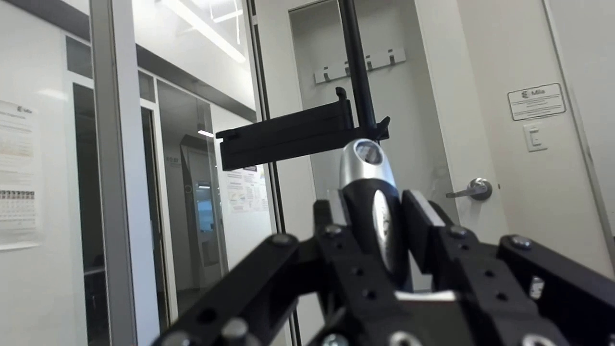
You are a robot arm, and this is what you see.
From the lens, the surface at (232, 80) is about 143.6in away.
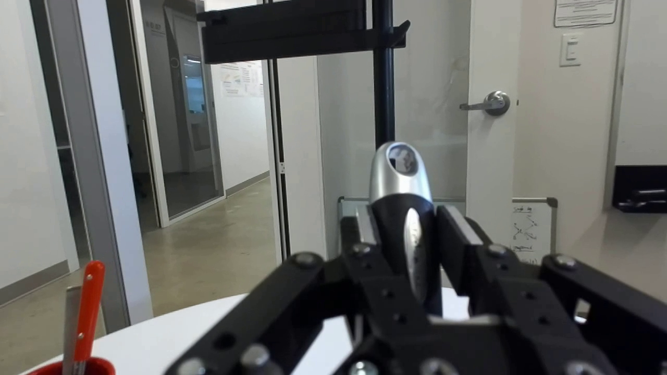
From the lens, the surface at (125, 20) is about 114.0in away.
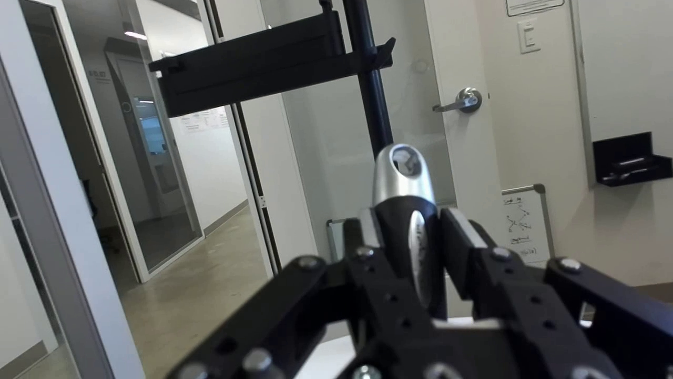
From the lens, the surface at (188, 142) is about 155.7in away.
